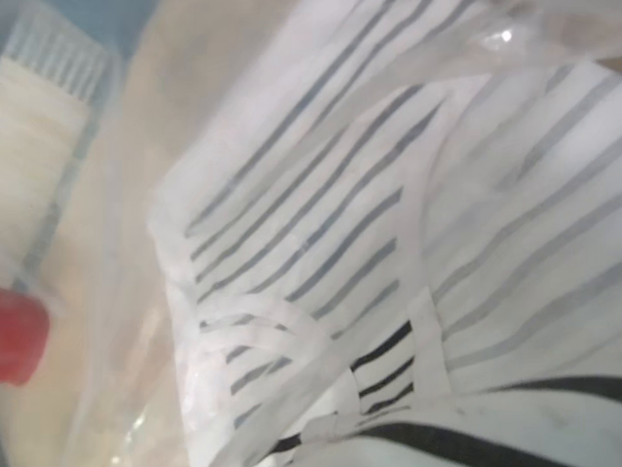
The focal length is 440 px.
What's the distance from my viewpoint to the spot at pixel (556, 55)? ~20.6 centimeters
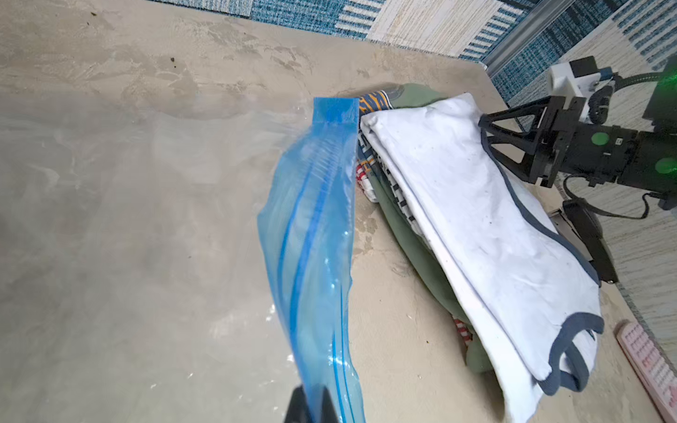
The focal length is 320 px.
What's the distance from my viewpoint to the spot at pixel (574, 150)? ~39.4 centimeters
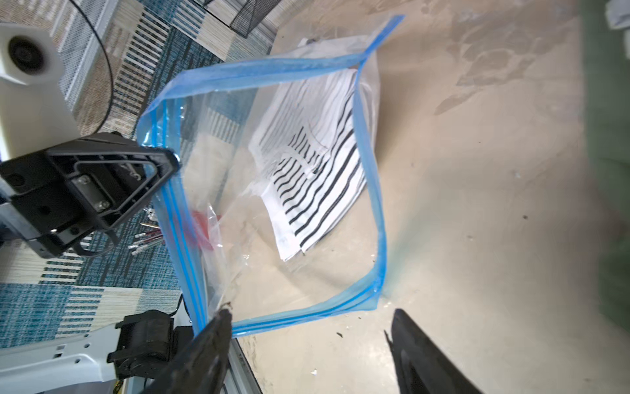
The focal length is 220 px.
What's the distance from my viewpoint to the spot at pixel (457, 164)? ~19.1 centimeters
